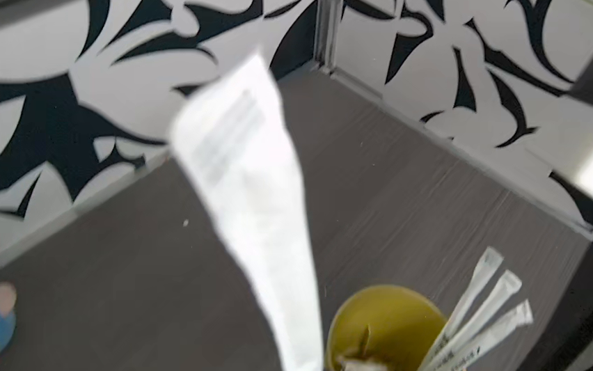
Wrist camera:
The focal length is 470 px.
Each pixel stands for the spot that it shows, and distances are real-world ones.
- If I drew a straight line from point (426, 366) to point (32, 248), how long would it be? Reply in plain English.
- The estimated distance from point (32, 248) to point (426, 366) is 50.0 centimetres.
- What is the distance between the camera and point (426, 366)? Reply in plain English.
- In camera coordinates, point (426, 366) has a depth of 40.8 centimetres.
- Kindly provide the distance between point (214, 58) and point (343, 69). Reply in plain English.
- The segment joining point (214, 58) and point (343, 69) has a length of 32.7 centimetres.
